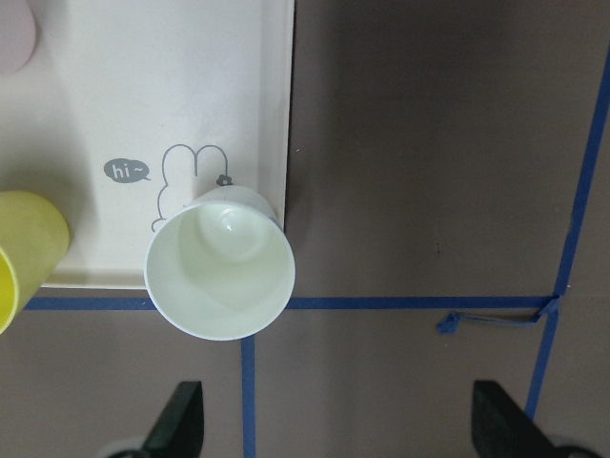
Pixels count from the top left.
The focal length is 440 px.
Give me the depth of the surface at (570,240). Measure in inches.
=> 12.9
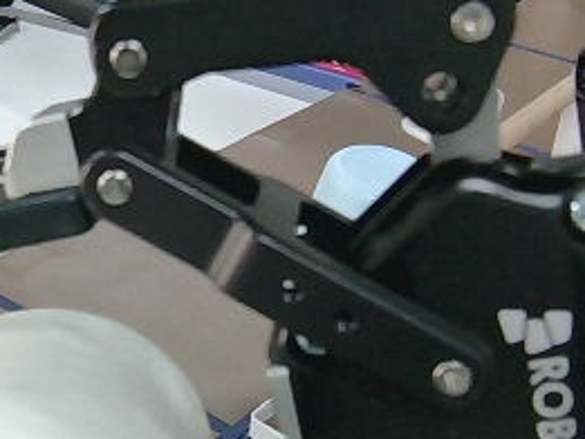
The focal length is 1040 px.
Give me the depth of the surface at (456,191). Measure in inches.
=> 6.0
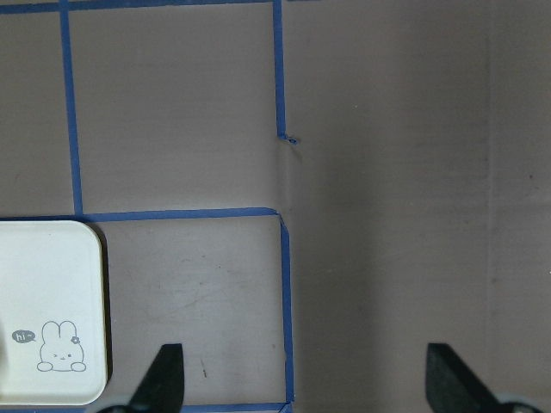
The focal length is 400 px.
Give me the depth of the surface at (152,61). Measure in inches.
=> 17.8
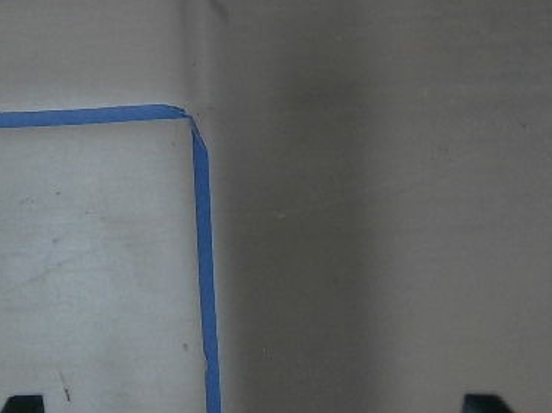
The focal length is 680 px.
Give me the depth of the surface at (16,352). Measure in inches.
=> 18.3
